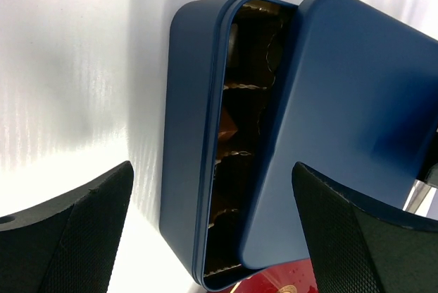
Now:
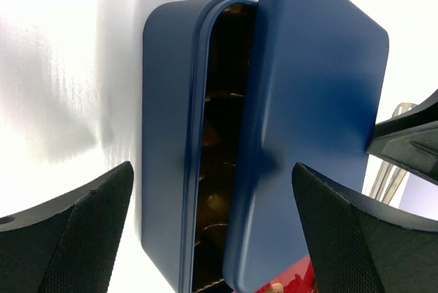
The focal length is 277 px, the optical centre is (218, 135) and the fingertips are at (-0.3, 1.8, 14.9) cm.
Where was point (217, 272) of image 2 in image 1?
[229, 259]
